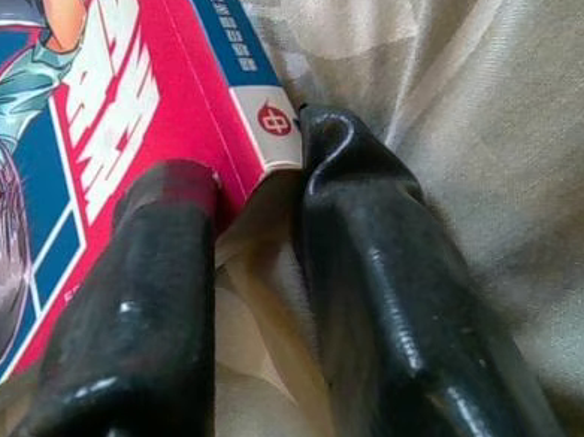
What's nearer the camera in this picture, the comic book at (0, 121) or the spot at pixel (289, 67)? The spot at pixel (289, 67).
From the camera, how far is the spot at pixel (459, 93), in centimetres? 8.3 centimetres.
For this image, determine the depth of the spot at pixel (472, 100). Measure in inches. 3.2 inches.
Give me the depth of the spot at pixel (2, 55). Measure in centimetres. 16.5 centimetres.
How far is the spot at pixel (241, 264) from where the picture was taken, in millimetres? 99 millimetres.
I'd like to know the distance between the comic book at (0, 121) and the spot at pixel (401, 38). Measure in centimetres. 12.1 centimetres.
